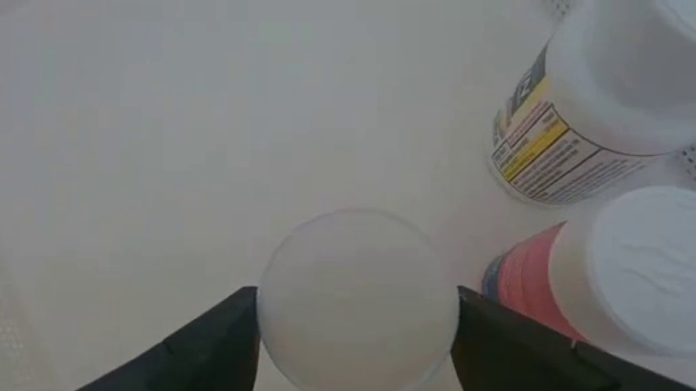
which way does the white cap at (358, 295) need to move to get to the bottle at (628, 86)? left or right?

Right

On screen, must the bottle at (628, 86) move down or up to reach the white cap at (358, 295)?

Down

